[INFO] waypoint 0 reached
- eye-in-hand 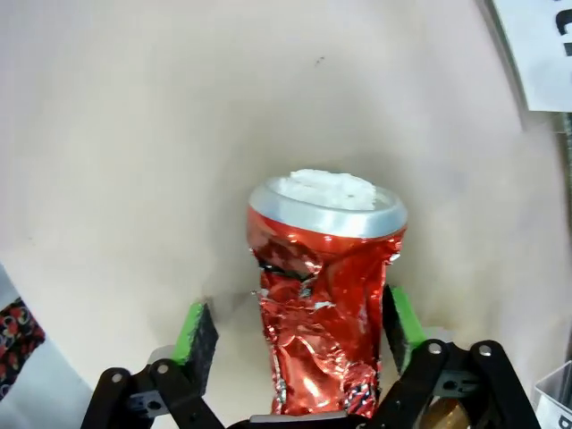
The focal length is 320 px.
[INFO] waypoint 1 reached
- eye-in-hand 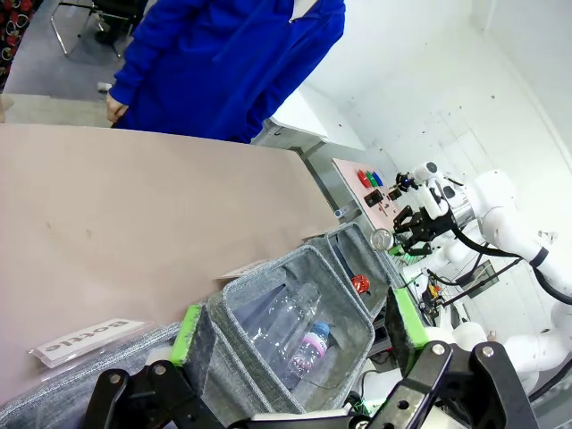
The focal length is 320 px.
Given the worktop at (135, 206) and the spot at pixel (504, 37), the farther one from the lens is the spot at pixel (504, 37).
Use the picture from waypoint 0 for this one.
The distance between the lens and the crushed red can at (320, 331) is 10.3 centimeters.
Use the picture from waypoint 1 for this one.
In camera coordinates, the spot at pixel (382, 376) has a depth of 86.2 centimeters.
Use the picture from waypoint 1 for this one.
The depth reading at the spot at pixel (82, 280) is 32.8 centimeters.
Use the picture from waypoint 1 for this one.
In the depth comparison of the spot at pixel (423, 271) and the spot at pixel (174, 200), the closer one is the spot at pixel (174, 200).
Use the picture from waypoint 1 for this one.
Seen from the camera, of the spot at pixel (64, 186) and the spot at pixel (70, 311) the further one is the spot at pixel (64, 186).
